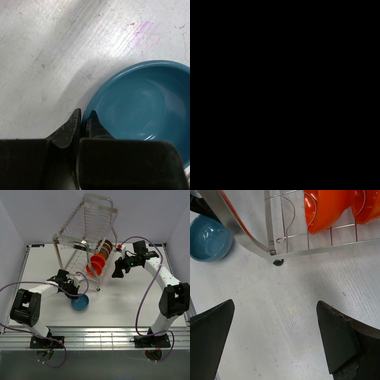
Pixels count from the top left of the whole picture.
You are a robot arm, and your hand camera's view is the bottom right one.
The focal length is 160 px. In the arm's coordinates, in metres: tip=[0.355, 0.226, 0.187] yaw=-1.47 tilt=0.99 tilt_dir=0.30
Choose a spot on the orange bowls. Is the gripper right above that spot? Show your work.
Orange bowls: at (329, 207)
Going straight down, the gripper lands at: (302, 301)
Offset right in the picture ≈ 0.052 m
Offset up in the picture ≈ 0.116 m
Picture right, in the arm's axes = (cos(yaw), sin(yaw)) = (cos(-1.47), sin(-1.47)) = (0.101, -0.995)
Picture up, in the arm's axes = (-sin(yaw), cos(yaw)) = (0.995, 0.101)
Move = offset right × picture right + offset up × picture up = 0.052 × (0.101, -0.995) + 0.116 × (0.995, 0.101) = (0.121, -0.040) m
New position = tip + move = (0.355, 0.226) + (0.121, -0.040) = (0.476, 0.186) m
Distance to move = √(0.121² + (-0.040)²) = 0.127 m
Lined up (within 0.02 m)? 0.127 ≥ 0.02, so no
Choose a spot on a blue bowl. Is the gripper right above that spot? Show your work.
Blue bowl: at (208, 237)
Going straight down, the gripper lands at: (302, 301)
Offset right in the picture ≈ -0.224 m
Offset up in the picture ≈ 0.149 m
Picture right, in the arm's axes = (cos(yaw), sin(yaw)) = (cos(-1.47), sin(-1.47)) = (0.101, -0.995)
Picture up, in the arm's axes = (-sin(yaw), cos(yaw)) = (0.995, 0.101)
Move = offset right × picture right + offset up × picture up = -0.224 × (0.101, -0.995) + 0.149 × (0.995, 0.101) = (0.126, 0.238) m
New position = tip + move = (0.355, 0.226) + (0.126, 0.238) = (0.481, 0.464) m
Distance to move = √(0.126² + 0.238²) = 0.269 m
Lined up (within 0.02 m)? 0.269 ≥ 0.02, so no
